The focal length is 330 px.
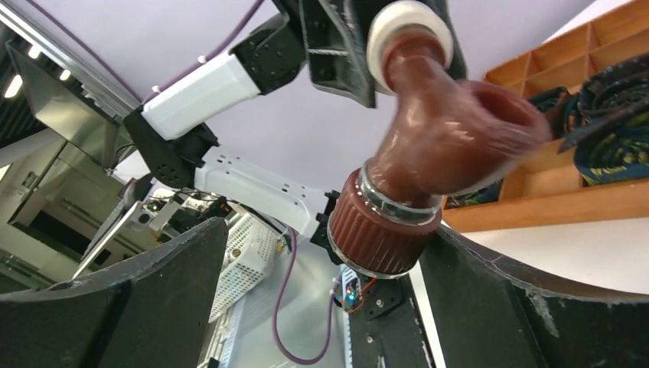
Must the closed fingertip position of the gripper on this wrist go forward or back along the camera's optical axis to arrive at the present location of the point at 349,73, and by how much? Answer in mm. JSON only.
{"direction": "forward", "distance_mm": 38}

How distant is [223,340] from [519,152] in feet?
2.876

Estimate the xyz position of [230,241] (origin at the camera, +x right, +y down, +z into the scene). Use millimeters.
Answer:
(-293, 180, 1053)

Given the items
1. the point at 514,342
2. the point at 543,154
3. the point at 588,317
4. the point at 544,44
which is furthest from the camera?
the point at 544,44

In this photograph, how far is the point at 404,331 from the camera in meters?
0.436

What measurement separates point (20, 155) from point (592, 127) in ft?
17.314

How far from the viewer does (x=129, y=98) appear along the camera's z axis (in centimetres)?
73.8

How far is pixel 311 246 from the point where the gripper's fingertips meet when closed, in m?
0.666

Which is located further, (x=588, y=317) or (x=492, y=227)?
(x=492, y=227)

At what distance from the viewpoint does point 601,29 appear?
48.9cm

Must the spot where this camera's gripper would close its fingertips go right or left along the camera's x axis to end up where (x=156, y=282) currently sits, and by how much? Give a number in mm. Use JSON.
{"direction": "left", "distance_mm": 43}

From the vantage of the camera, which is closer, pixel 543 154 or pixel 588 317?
pixel 588 317

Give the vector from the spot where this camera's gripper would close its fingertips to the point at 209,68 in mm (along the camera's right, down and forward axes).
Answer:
(-122, -143, 209)

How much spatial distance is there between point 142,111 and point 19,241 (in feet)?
17.493

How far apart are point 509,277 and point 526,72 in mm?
574

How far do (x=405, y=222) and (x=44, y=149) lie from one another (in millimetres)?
5488

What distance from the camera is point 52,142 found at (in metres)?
4.234

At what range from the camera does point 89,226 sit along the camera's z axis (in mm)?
4487

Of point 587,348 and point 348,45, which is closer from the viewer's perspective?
point 587,348

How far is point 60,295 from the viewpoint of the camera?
0.062 metres

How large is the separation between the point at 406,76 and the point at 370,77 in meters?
0.047

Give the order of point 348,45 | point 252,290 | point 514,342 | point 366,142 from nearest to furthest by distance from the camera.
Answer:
point 514,342, point 348,45, point 366,142, point 252,290

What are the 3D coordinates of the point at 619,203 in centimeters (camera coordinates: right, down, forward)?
(28.9, 1.8, 32.0)

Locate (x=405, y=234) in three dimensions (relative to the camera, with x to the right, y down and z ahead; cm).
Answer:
(2.7, 1.6, 10.8)

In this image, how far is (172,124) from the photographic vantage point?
42.4cm

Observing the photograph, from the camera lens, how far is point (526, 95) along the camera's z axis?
511 millimetres

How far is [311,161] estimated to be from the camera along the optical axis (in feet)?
2.688
